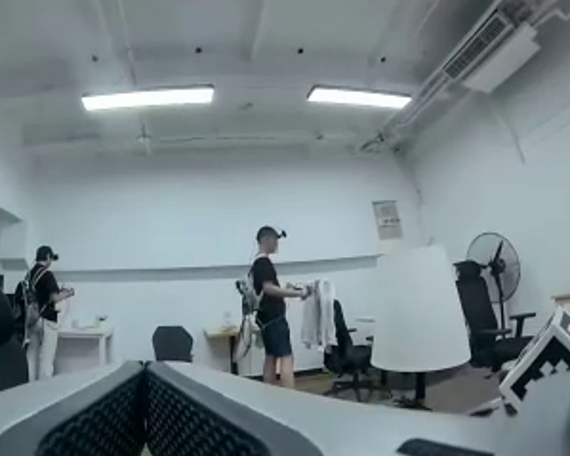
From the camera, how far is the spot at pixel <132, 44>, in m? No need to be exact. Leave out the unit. 2.27
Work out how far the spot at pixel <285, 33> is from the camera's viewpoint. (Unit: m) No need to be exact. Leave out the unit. 2.78
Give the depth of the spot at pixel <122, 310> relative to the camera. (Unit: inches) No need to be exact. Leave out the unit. 126
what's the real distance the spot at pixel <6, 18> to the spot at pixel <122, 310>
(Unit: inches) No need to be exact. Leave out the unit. 142
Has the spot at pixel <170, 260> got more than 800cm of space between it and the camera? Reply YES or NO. NO.
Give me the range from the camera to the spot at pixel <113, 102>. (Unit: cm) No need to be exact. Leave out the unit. 213
